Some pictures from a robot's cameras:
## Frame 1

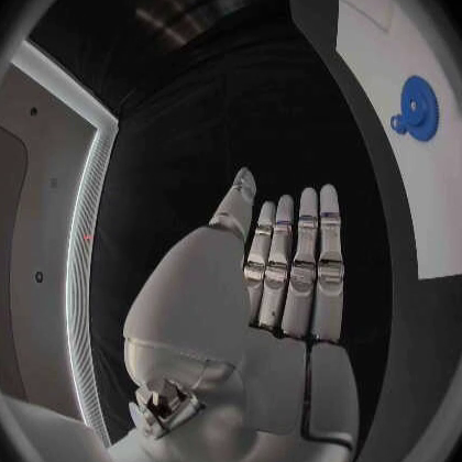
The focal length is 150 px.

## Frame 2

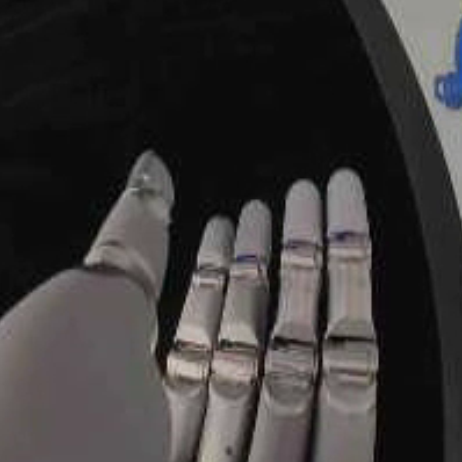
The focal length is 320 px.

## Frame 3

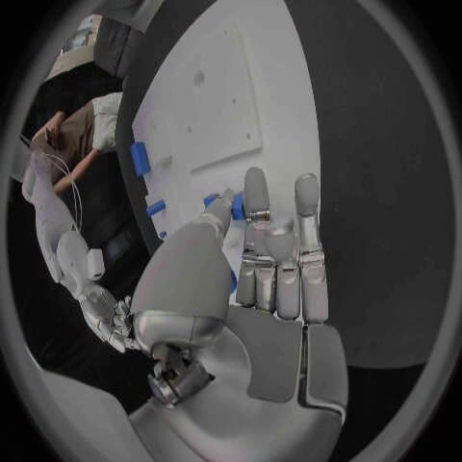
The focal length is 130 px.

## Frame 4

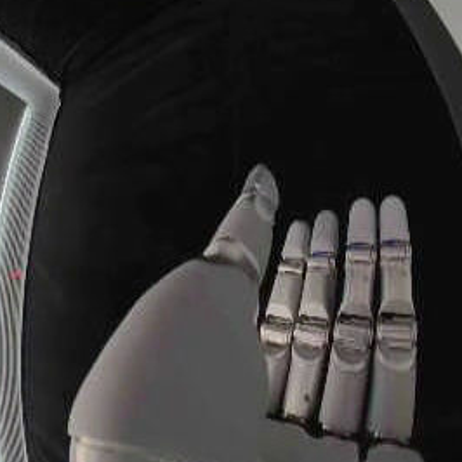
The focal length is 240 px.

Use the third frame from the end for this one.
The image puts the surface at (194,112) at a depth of 76.6 centimeters.
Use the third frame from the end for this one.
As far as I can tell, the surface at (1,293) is 61.8 centimeters from the camera.
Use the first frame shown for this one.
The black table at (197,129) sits 81.7 centimeters from the camera.
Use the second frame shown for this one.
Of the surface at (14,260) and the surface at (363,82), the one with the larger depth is the surface at (363,82).
